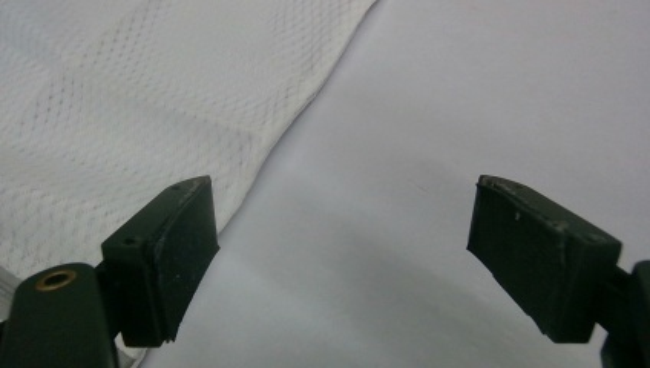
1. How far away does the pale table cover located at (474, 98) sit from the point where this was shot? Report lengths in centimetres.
17.8
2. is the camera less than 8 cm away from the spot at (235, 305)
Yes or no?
no
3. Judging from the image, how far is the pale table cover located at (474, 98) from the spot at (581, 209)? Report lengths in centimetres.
7.3
